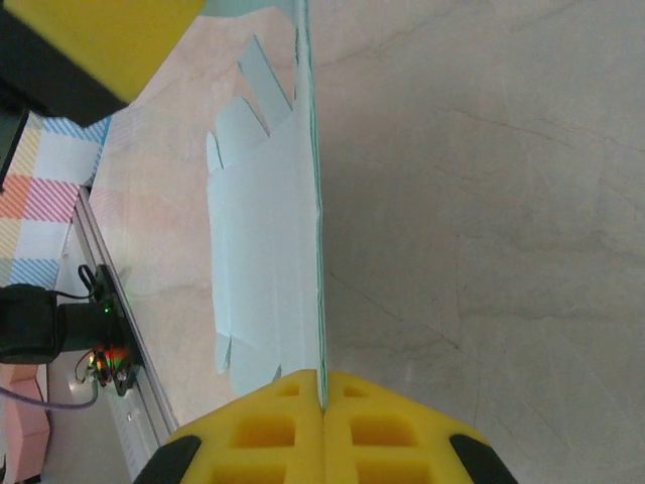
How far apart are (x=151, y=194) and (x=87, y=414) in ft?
1.233

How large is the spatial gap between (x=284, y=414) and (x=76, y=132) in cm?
75.9

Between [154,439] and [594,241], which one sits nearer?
[594,241]

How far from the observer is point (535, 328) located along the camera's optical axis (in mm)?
181

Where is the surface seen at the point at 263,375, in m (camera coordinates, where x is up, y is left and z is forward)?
(-0.095, 0.039, 0.283)

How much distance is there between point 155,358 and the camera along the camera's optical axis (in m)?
0.454

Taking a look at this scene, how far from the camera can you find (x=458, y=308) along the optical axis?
20.8cm

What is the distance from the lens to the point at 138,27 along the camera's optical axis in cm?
9.3

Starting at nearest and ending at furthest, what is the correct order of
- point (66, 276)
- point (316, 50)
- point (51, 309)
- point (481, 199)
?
point (481, 199) → point (316, 50) → point (51, 309) → point (66, 276)

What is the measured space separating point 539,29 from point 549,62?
1.8 centimetres

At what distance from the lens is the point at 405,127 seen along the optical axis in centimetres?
23.9

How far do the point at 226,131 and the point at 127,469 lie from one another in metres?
0.430

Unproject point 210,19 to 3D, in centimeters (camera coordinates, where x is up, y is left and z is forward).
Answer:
(24.1, 11.6, 42.4)

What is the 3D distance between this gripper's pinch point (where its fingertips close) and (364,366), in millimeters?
163

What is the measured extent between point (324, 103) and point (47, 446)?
84.0 cm

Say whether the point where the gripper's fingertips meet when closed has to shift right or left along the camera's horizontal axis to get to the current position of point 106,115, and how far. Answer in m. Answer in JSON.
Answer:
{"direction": "left", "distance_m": 0.065}

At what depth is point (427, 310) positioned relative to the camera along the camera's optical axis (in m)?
0.220

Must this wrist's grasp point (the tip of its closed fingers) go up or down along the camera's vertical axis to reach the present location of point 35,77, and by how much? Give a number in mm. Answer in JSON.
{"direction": "up", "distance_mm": 79}

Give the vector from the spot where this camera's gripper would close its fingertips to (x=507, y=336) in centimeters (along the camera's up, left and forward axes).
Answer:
(-1.0, -9.0, 9.7)

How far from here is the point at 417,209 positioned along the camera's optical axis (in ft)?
0.752

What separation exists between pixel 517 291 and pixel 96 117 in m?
0.187

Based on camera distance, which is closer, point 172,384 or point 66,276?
point 172,384

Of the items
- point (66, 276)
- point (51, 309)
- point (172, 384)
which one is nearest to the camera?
point (172, 384)

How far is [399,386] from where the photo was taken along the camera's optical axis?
0.229m

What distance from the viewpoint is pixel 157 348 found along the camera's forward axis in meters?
0.452

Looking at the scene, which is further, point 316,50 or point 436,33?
point 316,50

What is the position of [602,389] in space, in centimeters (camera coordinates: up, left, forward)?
(-6.0, -11.8, 16.2)
